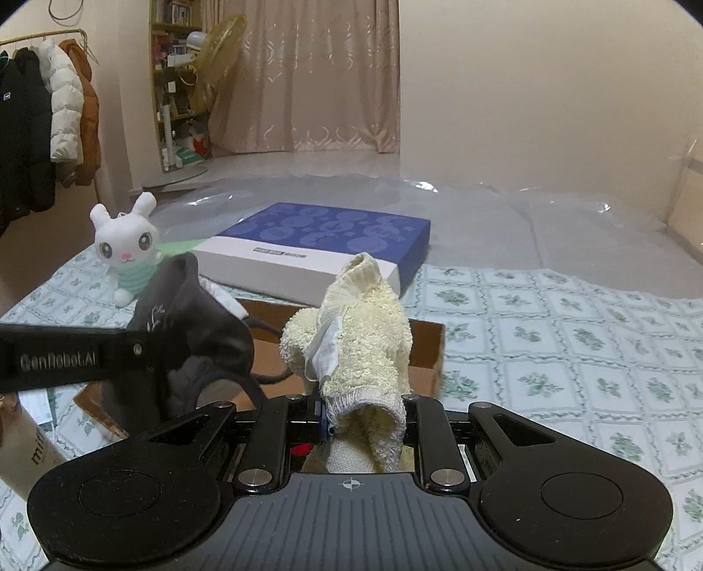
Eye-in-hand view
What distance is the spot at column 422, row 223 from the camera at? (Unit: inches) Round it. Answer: 23
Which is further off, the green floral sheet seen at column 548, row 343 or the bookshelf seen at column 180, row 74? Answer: bookshelf
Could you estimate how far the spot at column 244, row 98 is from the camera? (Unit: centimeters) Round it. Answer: 177
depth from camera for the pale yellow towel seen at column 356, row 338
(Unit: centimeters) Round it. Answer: 11
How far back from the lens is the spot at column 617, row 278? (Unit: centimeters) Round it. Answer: 51
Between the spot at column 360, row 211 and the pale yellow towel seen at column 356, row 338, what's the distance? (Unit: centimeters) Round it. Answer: 58
